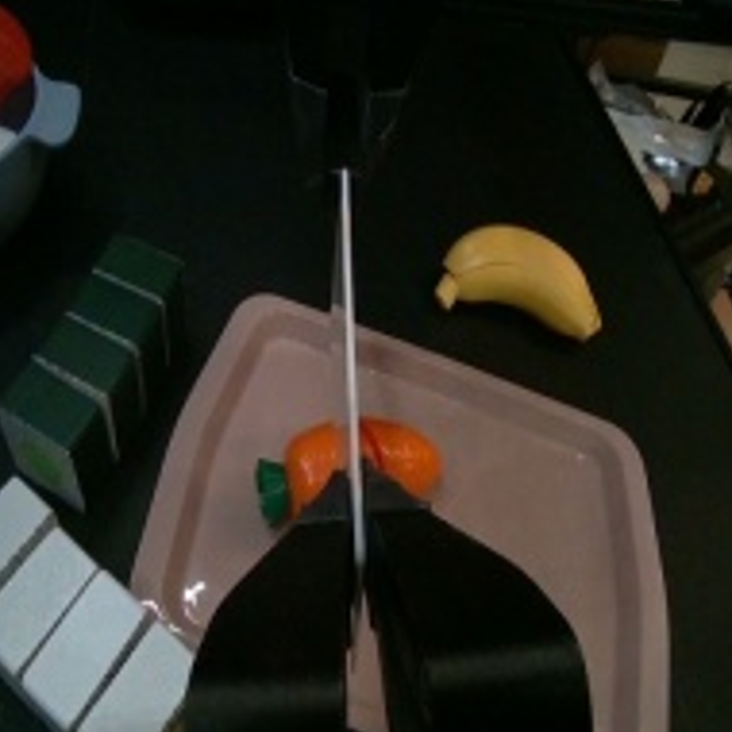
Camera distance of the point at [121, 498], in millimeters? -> 268mm
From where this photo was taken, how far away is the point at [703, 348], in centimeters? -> 39.3cm
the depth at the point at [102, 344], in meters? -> 0.261m
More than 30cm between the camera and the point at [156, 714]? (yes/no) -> no
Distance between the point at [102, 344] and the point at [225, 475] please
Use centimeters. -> 7.1cm
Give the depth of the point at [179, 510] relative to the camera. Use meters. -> 0.258m
